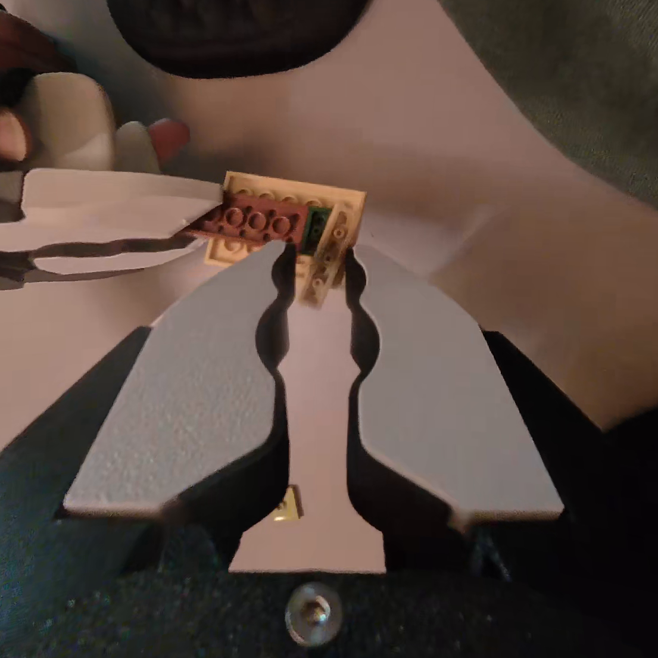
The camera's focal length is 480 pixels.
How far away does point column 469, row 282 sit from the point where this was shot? 0.193 m.
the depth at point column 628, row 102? 0.131 m.
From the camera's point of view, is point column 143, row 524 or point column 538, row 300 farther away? Point column 538, row 300.
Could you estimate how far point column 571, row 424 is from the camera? 0.078 m.
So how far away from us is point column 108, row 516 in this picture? 0.064 m.
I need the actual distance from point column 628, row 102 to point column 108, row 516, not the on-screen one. 0.159 m.
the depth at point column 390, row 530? 0.076 m.
